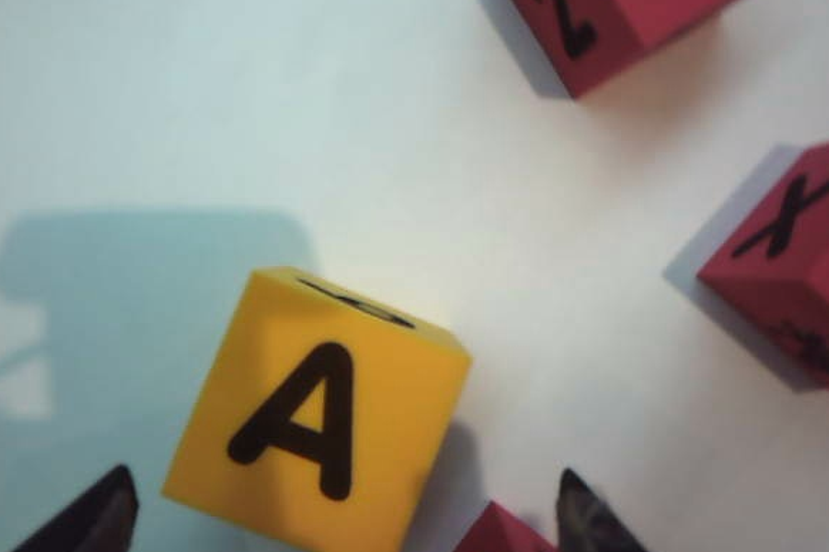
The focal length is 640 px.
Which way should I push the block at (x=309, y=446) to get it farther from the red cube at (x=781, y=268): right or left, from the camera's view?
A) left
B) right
A) left
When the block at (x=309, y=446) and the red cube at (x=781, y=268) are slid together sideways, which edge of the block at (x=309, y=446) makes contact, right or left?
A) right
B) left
A) right
